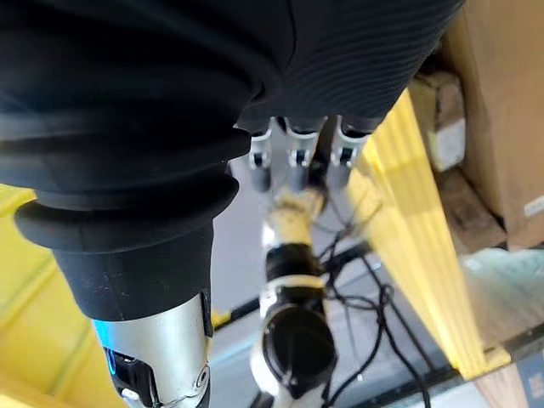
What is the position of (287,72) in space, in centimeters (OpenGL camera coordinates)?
(0.6, 3.9, -7.2)

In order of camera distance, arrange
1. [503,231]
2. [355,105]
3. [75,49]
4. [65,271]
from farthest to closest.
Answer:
[503,231] > [355,105] > [65,271] > [75,49]

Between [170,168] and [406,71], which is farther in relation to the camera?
[406,71]

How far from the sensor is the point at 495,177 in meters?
0.510

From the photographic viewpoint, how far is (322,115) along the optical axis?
10.1 cm

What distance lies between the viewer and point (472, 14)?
14.03 inches

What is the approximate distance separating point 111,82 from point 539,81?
0.646 metres

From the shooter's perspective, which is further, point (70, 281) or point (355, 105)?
point (355, 105)

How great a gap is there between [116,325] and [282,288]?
0.268m

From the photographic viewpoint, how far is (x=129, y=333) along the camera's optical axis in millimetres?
76

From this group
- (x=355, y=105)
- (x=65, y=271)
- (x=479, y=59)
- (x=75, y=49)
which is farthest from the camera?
(x=479, y=59)

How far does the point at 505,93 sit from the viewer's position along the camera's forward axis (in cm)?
42.4

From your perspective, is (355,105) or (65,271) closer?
(65,271)

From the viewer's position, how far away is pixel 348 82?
0.082 metres

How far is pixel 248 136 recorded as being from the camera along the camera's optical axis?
7.0 cm

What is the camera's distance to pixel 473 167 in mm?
519

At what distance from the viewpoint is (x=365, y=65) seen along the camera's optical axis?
7.4 cm

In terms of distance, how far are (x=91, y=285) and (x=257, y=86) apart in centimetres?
6.7

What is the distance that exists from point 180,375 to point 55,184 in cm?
7.3

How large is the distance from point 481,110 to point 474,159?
4.14 inches

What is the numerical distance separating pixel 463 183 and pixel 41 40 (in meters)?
0.689

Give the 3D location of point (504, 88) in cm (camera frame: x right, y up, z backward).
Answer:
(39.5, 20.8, -42.0)

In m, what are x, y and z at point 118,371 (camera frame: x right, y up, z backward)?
(-0.048, -0.051, -0.083)
